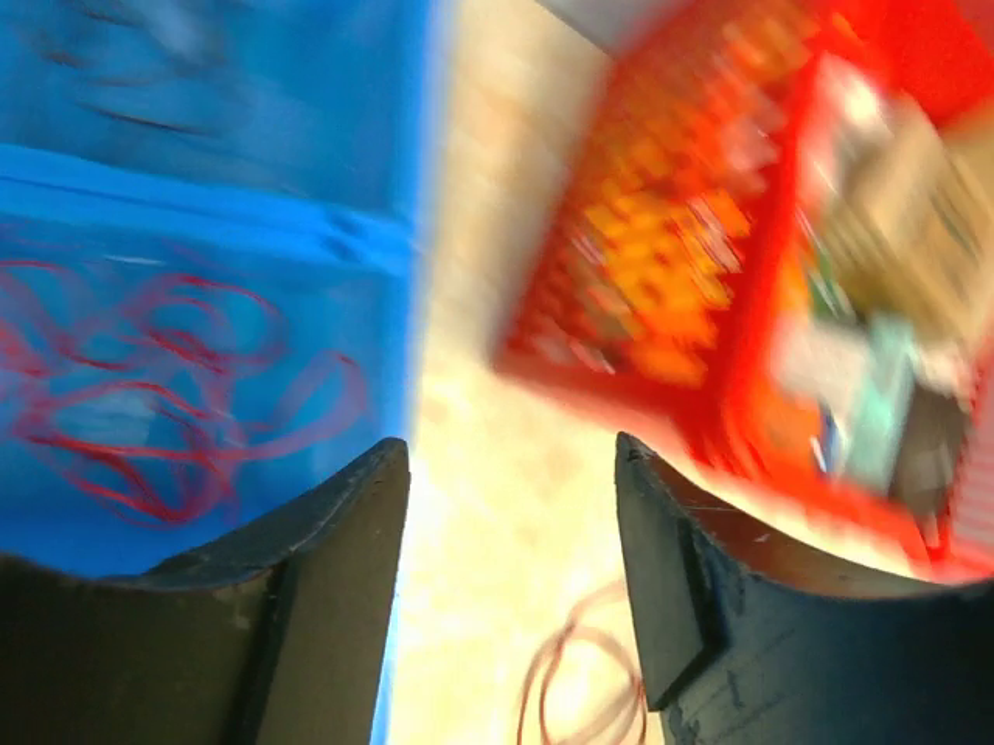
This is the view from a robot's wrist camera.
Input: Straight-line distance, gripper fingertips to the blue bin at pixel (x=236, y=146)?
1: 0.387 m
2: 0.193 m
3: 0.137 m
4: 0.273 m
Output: 4
